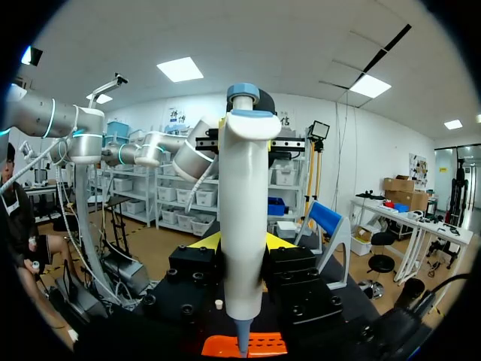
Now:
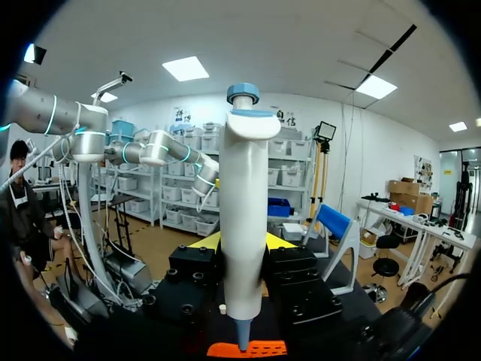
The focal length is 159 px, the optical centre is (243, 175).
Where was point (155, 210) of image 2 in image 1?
[151, 211]
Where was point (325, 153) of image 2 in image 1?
[319, 151]
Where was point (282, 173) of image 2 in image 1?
[276, 172]
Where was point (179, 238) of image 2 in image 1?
[175, 238]
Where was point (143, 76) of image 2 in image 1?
[139, 77]
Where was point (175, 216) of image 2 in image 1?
[171, 217]
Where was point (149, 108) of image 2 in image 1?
[144, 109]
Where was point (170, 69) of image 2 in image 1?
[164, 70]
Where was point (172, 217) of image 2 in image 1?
[168, 218]
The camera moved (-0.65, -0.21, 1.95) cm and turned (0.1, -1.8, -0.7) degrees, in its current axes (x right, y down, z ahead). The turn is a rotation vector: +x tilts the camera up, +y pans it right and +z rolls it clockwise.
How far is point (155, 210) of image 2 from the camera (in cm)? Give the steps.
Same point in image 1: (151, 211)
Lens distortion: too large to triangulate
Estimated depth ≈ 266.9 cm
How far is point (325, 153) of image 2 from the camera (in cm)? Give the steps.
Same point in image 1: (319, 151)
Lens distortion: too large to triangulate
Estimated depth ≈ 210.8 cm
